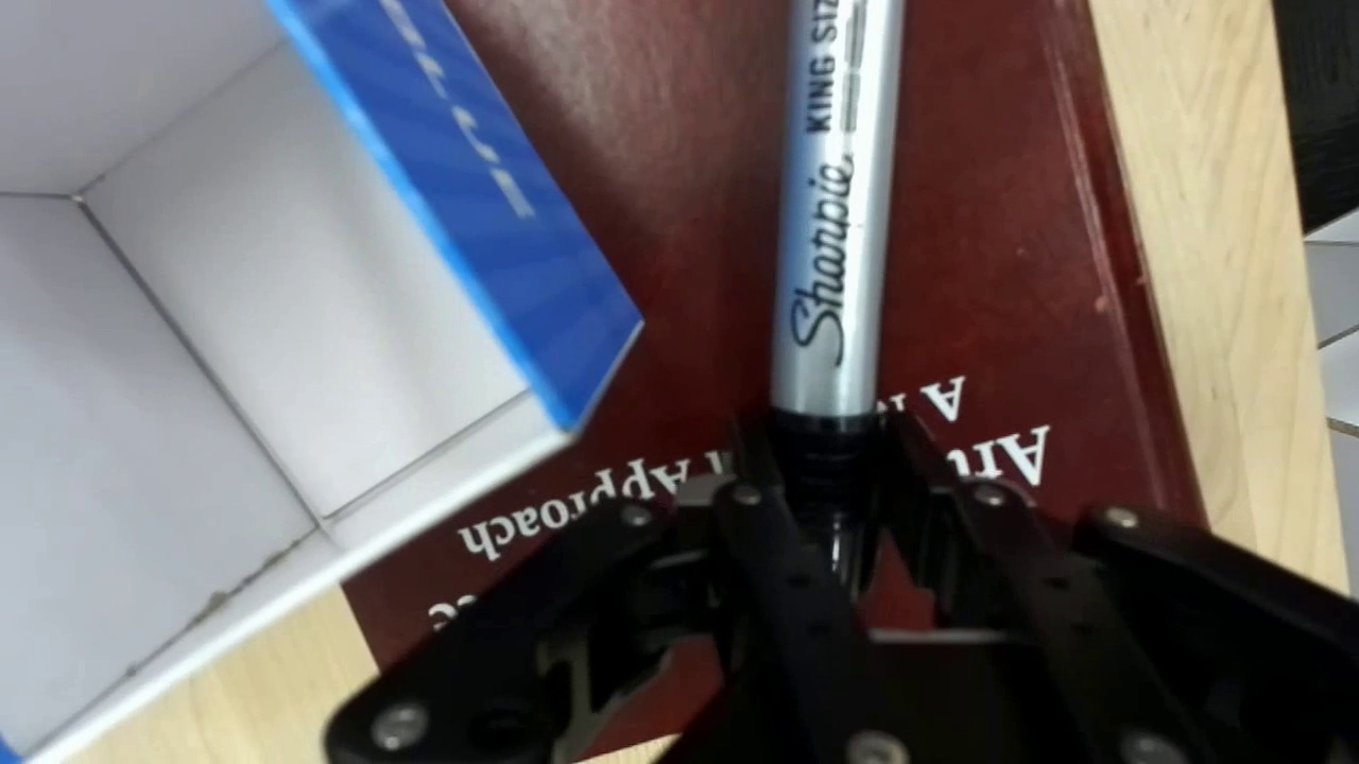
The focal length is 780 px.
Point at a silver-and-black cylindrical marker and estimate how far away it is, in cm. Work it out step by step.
Location: (861, 62)
Edges: (778, 281), (882, 289)
Apparent span = √((882 - 778)² + (289 - 281)²) = 104 px
True span ≈ 2.0 cm
Distance from the camera = focal length × true span / apparent span = 780 × 2.0 / 104 = 15.0 cm
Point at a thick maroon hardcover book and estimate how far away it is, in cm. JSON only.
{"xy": [639, 81], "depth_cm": 16.3}
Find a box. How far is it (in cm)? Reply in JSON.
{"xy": [319, 314], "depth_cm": 17.7}
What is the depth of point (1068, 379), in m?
0.17
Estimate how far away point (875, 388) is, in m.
0.16
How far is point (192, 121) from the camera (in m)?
0.17
